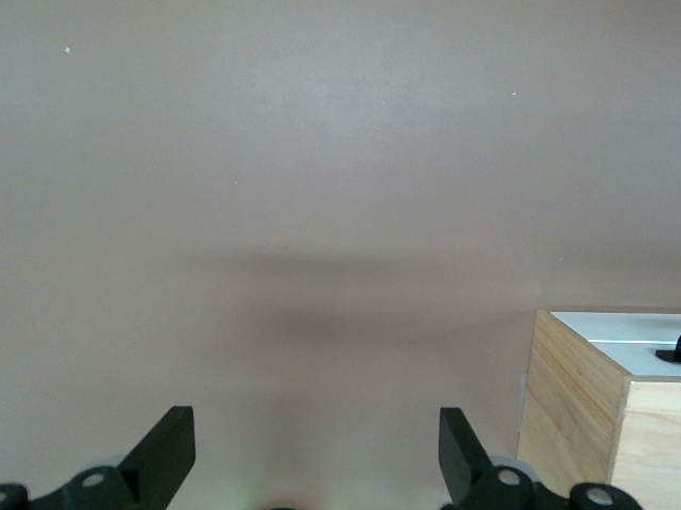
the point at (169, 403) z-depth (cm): 63
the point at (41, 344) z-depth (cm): 61
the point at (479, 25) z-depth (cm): 51
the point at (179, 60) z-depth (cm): 52
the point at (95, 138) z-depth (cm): 55
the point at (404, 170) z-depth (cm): 55
